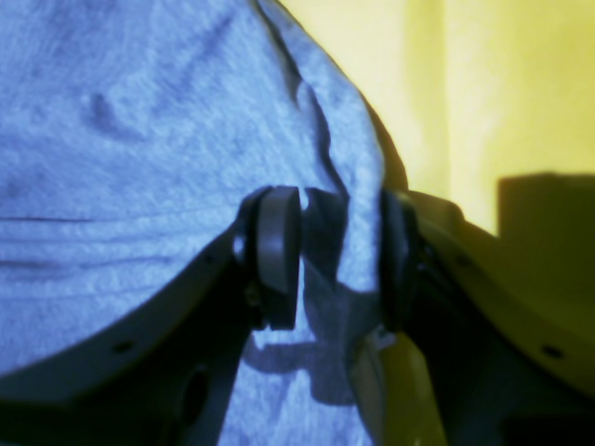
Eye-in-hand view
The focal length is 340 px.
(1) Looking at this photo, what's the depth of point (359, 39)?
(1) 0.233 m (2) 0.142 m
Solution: 2
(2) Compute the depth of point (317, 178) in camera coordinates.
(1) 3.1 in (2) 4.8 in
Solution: 2
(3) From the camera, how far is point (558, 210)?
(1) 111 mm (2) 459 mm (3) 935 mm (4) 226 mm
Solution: 1
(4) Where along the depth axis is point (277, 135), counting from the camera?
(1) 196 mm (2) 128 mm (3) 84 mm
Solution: 2
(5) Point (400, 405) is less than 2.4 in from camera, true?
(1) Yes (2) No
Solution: 2
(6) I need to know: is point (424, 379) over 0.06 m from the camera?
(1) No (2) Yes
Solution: 2
